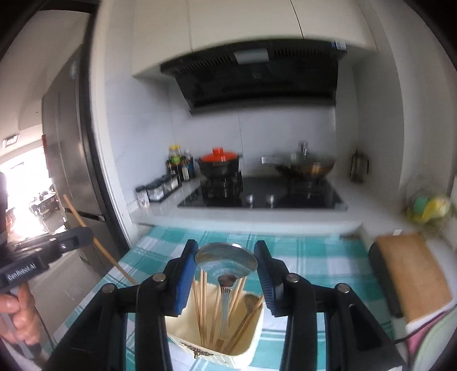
distance camera the red-lidded pot
(Unit: millimeters)
around 837 mm
Give me the depth of the black range hood. (Unit: millimeters)
around 665 mm
What would you say the width of the red-lidded pot is? (Unit: millimeters)
around 210 mm
Tell me the distance between the black range hood near <299, 70> and the red-lidded pot near <219, 164>. (Unit: millimeters)
around 660 mm
